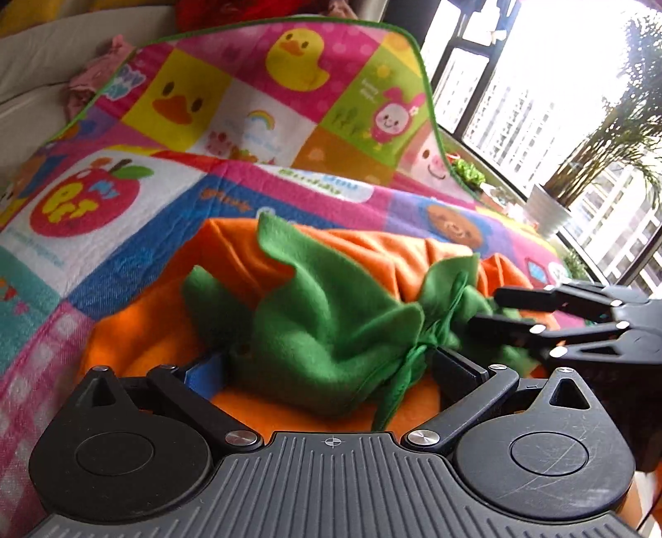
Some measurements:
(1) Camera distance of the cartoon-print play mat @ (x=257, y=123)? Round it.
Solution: It's about 51cm away.
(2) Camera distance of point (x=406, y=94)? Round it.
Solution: It's about 52cm away.
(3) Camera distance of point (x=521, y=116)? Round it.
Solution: It's about 202cm away.
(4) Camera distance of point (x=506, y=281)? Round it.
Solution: It's about 26cm away.
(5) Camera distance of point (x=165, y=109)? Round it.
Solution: It's about 50cm away.
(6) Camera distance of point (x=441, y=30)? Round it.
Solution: It's about 246cm away.
